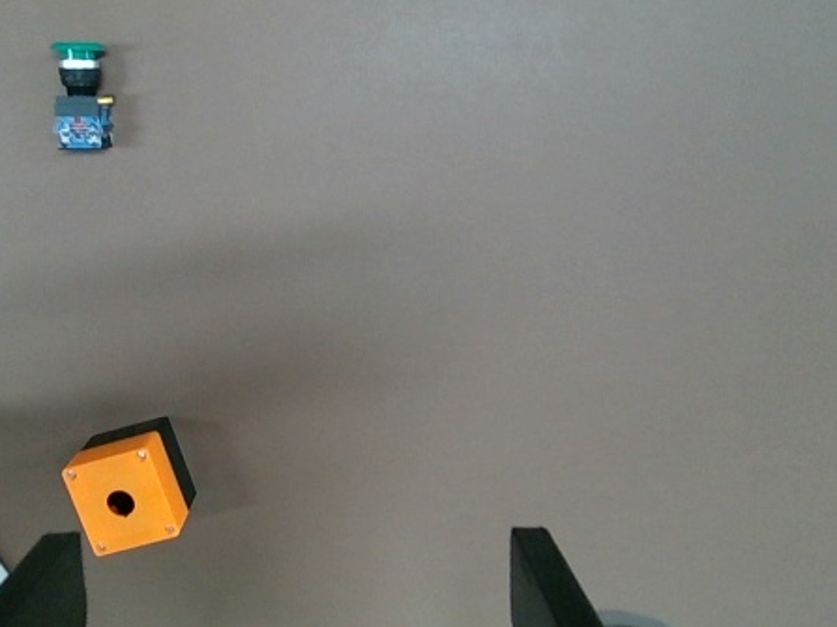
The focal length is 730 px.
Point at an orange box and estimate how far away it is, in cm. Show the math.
Location: (130, 487)
Endpoints: (111, 430), (149, 544)
Span in the image = sqrt((149 - 111)^2 + (544 - 430)^2) = 120 px
Physical span: about 9.8 cm
Distance from the camera = focal length * physical span / span in the image = 730 * 9.8 / 120 = 59.6 cm
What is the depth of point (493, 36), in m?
0.542
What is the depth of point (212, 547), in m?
0.638
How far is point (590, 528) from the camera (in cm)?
62.2
